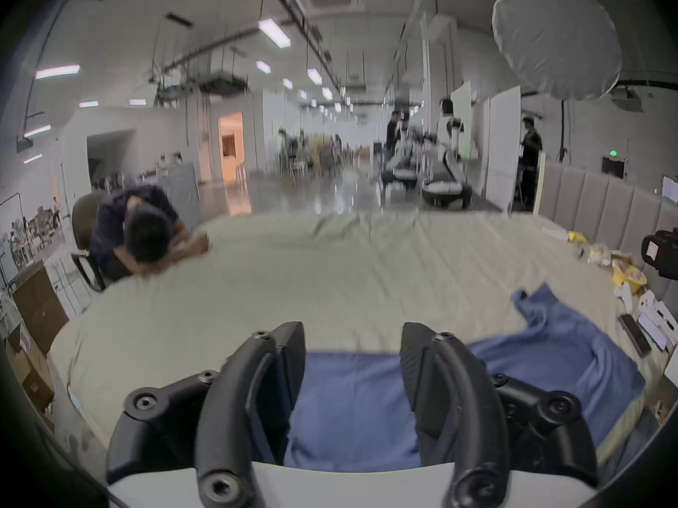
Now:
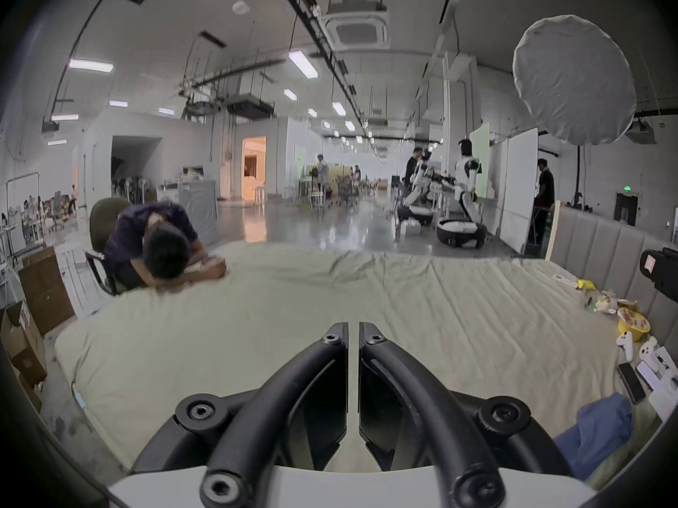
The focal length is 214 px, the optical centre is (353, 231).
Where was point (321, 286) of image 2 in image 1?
[306, 248]
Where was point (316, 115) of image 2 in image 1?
[292, 86]
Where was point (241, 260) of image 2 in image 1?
[223, 233]
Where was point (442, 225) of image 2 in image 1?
[427, 186]
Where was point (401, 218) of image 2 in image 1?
[386, 183]
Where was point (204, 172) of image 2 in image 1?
[182, 157]
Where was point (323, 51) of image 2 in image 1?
[295, 18]
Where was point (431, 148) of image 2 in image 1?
[412, 111]
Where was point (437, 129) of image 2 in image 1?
[417, 92]
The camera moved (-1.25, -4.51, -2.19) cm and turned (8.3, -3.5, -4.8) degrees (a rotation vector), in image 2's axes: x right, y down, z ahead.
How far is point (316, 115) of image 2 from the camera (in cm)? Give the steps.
In image 1: (292, 86)
Lens distortion: too large to triangulate
Estimated depth ≈ 701.8 cm
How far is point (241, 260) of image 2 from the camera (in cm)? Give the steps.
In image 1: (223, 233)
Lens distortion: too large to triangulate
Estimated depth ≈ 89.1 cm
